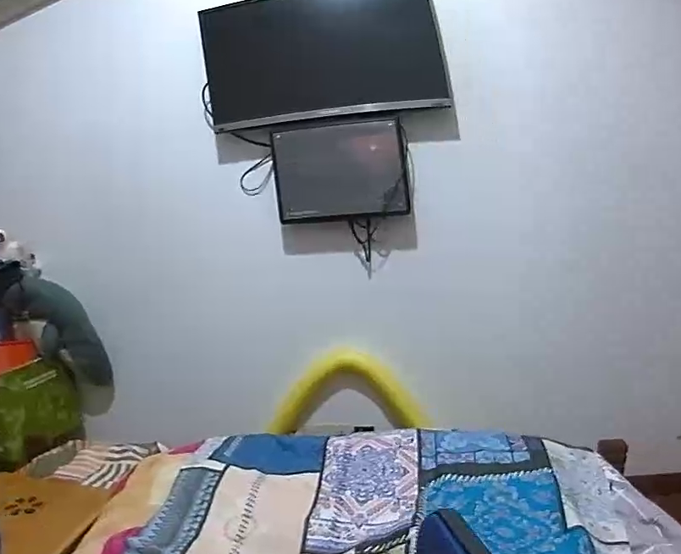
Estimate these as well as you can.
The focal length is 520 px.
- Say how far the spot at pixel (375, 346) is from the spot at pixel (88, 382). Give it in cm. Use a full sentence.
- The distance separating the spot at pixel (375, 346) and the spot at pixel (88, 382) is roughly 105 centimetres.
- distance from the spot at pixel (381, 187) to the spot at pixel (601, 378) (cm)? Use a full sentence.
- The actual distance between the spot at pixel (381, 187) and the spot at pixel (601, 378) is close to 95 centimetres.
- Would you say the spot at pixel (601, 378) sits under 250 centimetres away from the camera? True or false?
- True.
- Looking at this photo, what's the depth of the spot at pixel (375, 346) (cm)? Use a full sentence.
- The spot at pixel (375, 346) lies at roughly 167 centimetres from the camera.
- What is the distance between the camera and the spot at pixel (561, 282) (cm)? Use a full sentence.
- The spot at pixel (561, 282) lies at roughly 158 centimetres from the camera.
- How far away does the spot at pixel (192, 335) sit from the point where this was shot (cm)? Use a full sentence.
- The camera sees the spot at pixel (192, 335) at a depth of 173 centimetres.
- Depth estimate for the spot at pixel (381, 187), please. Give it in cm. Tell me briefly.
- The spot at pixel (381, 187) sits 154 centimetres from the camera.
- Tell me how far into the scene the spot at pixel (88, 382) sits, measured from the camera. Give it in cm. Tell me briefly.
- The spot at pixel (88, 382) sits 174 centimetres from the camera.
